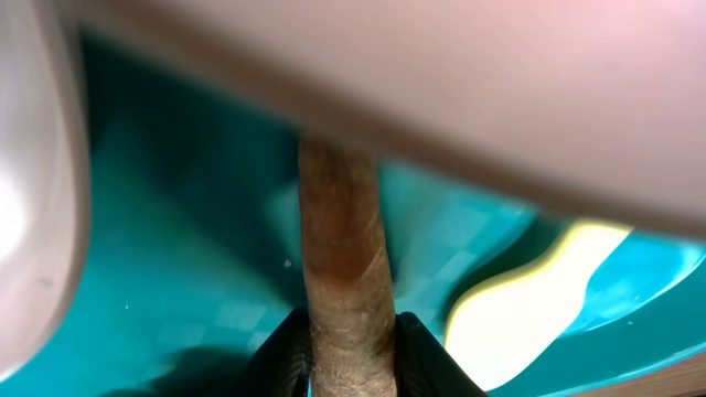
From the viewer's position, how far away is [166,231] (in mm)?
77

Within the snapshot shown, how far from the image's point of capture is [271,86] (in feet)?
0.202

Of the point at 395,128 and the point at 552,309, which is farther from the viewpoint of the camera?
the point at 552,309

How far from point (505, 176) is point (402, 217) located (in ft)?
0.081

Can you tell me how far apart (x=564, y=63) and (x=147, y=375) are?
0.467ft

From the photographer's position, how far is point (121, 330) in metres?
0.098

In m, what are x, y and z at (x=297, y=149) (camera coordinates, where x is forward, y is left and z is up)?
(0.070, 0.011, 0.010)

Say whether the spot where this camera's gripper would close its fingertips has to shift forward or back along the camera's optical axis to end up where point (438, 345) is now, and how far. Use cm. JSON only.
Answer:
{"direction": "back", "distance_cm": 2.3}

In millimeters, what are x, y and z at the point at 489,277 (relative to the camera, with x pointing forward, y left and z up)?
(101, -38, -22)

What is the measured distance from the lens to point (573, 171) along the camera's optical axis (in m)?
0.080

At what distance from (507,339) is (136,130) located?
0.355 feet

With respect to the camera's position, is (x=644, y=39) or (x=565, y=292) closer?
(x=644, y=39)

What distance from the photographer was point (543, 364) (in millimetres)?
131

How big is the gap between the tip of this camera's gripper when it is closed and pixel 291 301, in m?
0.018

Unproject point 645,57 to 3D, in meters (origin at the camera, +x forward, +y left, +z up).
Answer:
(0.065, -0.053, 0.026)

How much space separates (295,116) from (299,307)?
2.24 inches

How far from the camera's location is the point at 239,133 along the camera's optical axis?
0.066m

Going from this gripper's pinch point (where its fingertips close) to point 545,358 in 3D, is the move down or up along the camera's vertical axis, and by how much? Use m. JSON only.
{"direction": "down", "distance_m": 0.025}

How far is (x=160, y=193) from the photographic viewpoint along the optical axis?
0.234 feet

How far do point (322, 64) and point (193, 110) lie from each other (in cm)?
2.4

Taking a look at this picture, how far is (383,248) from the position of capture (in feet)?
0.260

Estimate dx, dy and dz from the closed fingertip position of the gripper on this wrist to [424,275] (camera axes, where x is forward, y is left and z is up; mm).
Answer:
(2, -20, 13)

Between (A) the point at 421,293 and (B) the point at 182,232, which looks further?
(A) the point at 421,293

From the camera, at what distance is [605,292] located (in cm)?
11.8
